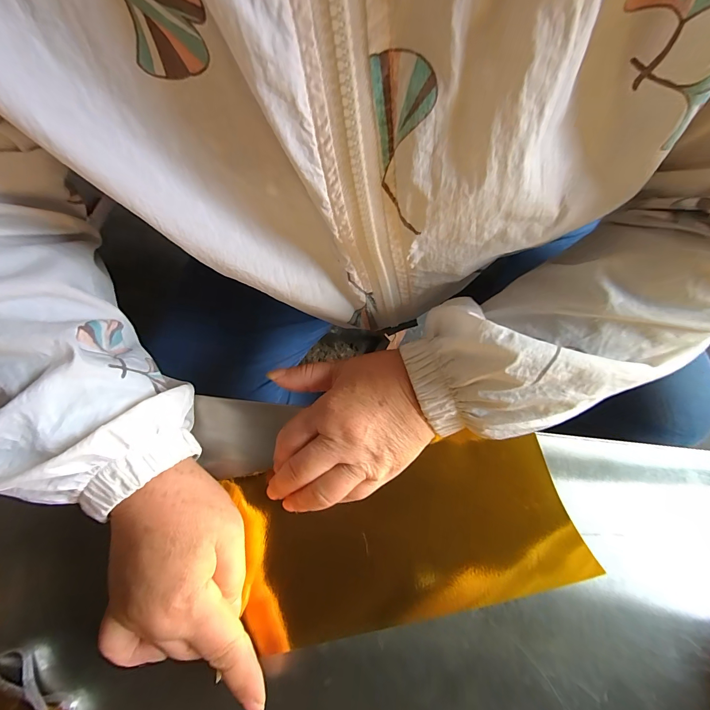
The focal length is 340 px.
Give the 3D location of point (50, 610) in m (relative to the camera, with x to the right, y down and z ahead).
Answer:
(-0.199, 0.167, 0.223)

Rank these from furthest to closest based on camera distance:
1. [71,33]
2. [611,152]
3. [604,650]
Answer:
1. [604,650]
2. [611,152]
3. [71,33]

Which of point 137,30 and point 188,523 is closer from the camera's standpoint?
point 137,30

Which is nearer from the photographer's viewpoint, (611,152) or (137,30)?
(137,30)

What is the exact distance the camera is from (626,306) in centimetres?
16.9

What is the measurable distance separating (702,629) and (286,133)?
366 millimetres

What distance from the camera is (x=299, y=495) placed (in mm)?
213

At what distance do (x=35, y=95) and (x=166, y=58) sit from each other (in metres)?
0.048

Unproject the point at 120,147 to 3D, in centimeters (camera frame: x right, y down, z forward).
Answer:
(-9.8, -8.7, 14.2)

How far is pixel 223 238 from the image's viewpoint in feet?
0.581

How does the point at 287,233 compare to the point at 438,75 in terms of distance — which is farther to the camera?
the point at 287,233

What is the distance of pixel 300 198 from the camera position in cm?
16.6

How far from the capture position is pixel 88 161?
136 mm

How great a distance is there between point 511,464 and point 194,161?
10.36 inches

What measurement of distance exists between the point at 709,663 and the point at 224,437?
1.168 ft

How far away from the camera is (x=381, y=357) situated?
0.223m

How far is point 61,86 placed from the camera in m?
0.127

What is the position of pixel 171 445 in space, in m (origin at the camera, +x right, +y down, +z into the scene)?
(-0.110, 0.054, 0.205)

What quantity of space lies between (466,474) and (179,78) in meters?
0.268

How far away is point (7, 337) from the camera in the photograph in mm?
171

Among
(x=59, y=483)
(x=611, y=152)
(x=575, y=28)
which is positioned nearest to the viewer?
(x=575, y=28)

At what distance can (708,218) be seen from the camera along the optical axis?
159mm

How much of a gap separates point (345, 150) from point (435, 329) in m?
0.118
